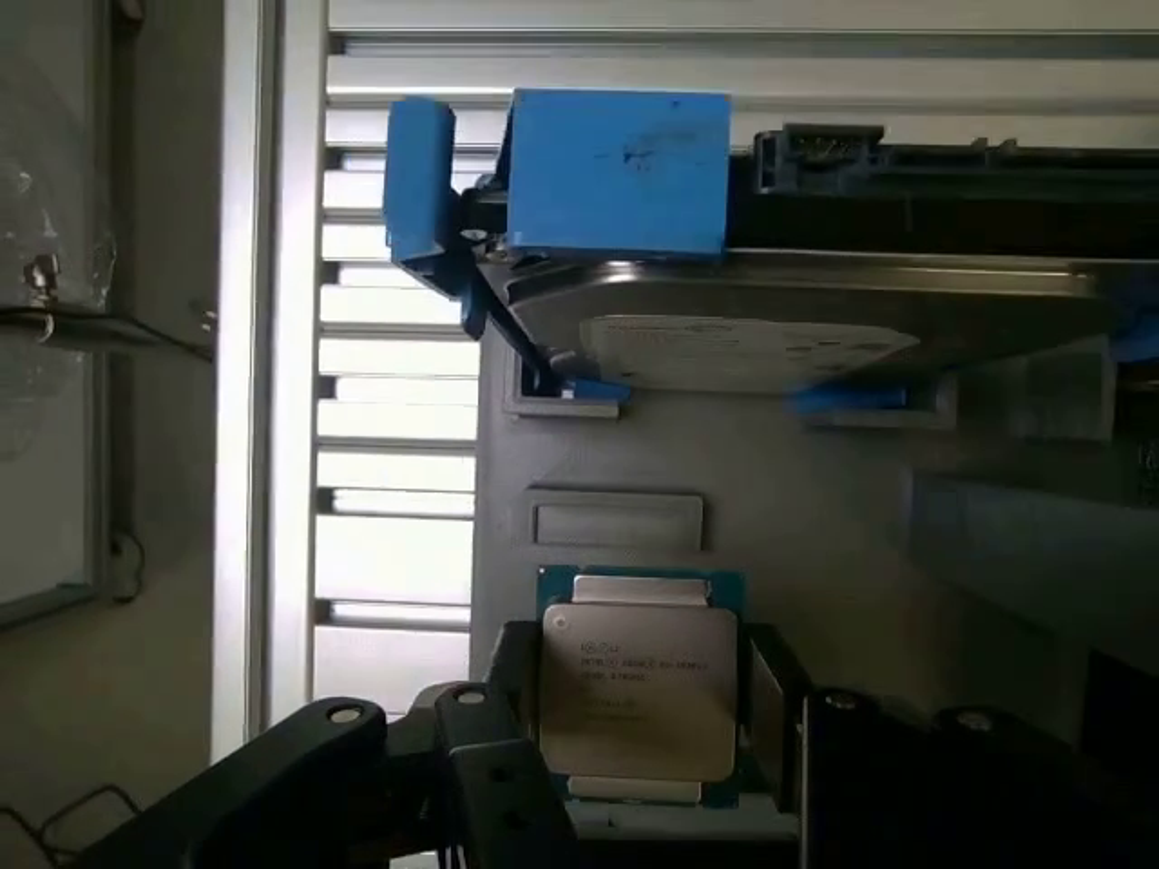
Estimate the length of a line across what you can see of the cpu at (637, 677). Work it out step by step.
Physical size ~ 4.3 cm
Edge pixels: (634, 799), (640, 577)
Size in the image = sqrt((640 - 634)**2 + (799 - 577)**2) = 222 px
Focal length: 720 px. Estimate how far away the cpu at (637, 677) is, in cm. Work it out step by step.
Depth = focal length * physical size / size in the image = 720 * 4.3 / 222 = 13.9 cm
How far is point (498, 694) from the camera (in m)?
0.11
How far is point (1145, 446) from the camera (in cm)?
20.6
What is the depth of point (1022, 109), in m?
0.24
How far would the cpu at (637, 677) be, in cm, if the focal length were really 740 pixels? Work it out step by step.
Depth = focal length * physical size / size in the image = 740 * 4.3 / 222 = 14.3 cm
